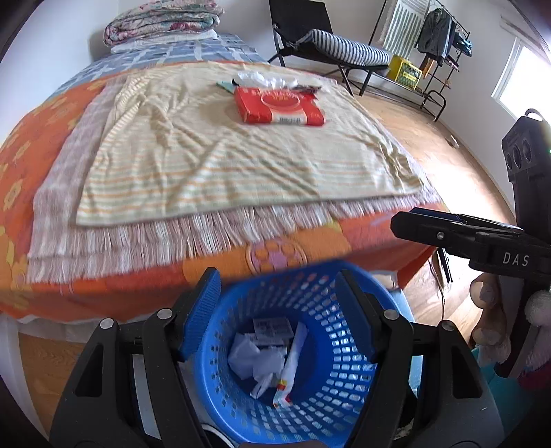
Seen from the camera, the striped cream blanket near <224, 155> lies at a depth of 23.0 centimeters.
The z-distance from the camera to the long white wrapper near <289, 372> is 32.4 centimeters.
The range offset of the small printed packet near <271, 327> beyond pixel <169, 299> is 23.2 centimeters.
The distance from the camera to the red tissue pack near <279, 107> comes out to 29.0 centimeters.
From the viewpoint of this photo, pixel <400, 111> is 161.9 centimeters away.
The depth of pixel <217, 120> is 27.1 centimeters.
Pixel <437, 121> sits 201.9 centimeters from the camera.
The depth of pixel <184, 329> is 6.5 centimeters.
